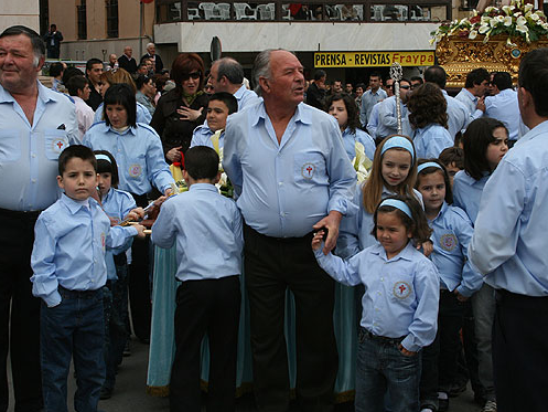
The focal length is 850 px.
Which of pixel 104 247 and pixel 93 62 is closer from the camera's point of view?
pixel 104 247

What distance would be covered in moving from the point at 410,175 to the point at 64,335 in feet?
7.29

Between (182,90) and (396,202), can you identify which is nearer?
(396,202)

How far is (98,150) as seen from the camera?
20.5ft

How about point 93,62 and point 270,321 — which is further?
point 93,62

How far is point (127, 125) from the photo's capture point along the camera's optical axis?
258 inches

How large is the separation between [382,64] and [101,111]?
22.1 meters

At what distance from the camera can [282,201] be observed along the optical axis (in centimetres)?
483

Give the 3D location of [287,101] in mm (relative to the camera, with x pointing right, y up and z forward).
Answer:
(76, 602, 4897)

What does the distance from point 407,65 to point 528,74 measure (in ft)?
83.7

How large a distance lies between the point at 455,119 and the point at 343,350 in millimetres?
4354

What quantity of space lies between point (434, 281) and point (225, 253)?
1196 millimetres

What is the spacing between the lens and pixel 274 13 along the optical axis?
26841 millimetres

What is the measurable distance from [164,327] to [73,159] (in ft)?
4.43

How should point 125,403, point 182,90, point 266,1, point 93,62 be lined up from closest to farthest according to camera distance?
point 125,403 < point 182,90 < point 93,62 < point 266,1

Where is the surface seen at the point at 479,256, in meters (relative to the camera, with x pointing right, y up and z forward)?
(0.89, -0.22, 3.70)

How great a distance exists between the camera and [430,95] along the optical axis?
762 centimetres

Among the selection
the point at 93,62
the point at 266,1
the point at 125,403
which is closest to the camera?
the point at 125,403

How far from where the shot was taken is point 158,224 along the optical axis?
4.94m

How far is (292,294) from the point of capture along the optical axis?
5356 mm

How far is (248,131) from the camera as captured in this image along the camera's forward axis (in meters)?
5.00

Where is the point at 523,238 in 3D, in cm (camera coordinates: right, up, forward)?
(106, -14, 365)

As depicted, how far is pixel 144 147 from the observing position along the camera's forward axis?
6.53 m
